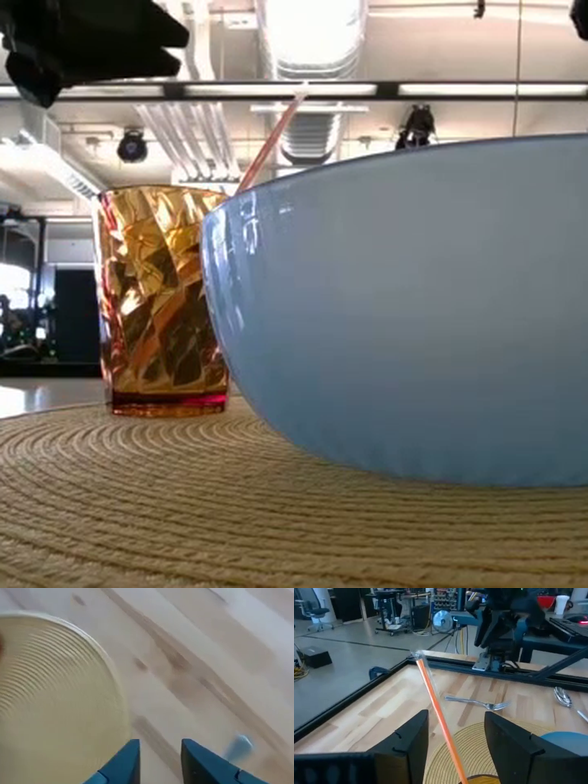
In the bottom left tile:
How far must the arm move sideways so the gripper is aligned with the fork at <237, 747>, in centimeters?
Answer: 9.5 cm to the right, more or less.
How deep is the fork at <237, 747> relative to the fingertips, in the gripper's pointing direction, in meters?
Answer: 0.151 m.
